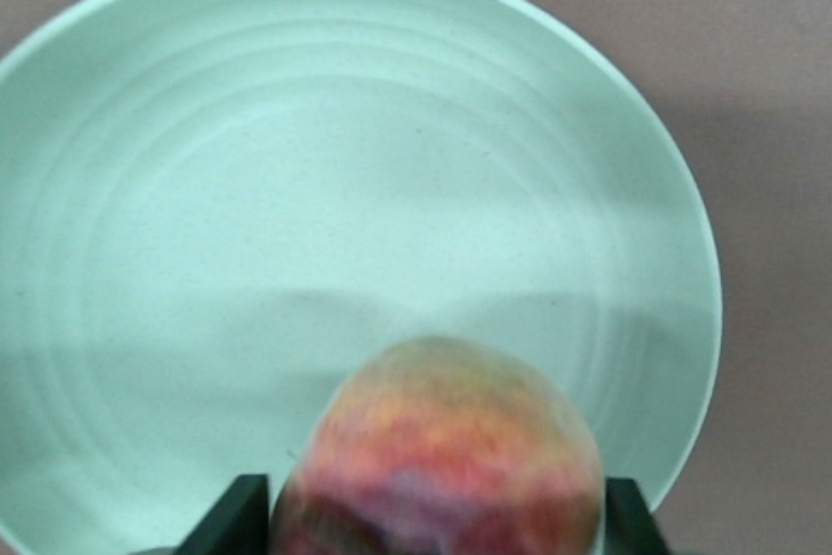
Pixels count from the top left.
Operator: whats the distance to the plate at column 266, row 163 from the gripper fingers
I need it in cm. Tell me briefly.
Robot: 10.2 cm from the fingertips.
Operator: whats the distance to the peach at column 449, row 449 from the gripper fingers
I need it in cm. Tell me briefly.
Robot: 4.0 cm from the fingertips.
